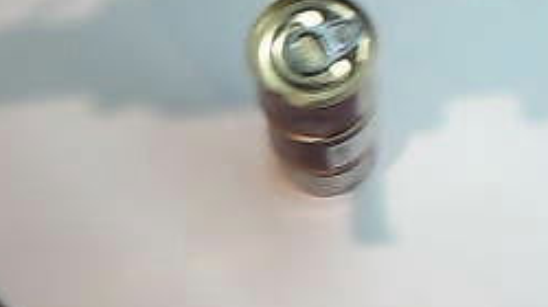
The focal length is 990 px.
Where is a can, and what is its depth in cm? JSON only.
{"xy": [314, 38], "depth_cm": 41.2}
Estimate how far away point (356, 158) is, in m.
0.464
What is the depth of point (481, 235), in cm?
49.2
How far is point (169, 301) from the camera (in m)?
0.482
